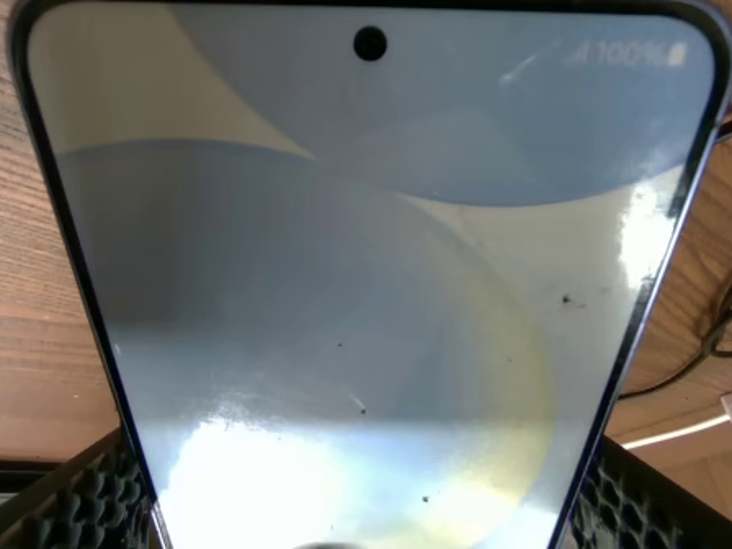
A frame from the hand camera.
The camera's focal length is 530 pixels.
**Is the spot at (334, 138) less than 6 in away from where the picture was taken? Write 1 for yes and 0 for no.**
1

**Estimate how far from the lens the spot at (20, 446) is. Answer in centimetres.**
32.1 cm

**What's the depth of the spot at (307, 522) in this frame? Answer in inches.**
3.8 in

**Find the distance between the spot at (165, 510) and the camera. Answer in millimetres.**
95 mm

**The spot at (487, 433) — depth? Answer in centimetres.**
8.4 cm

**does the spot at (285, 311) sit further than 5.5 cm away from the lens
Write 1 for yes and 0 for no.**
1

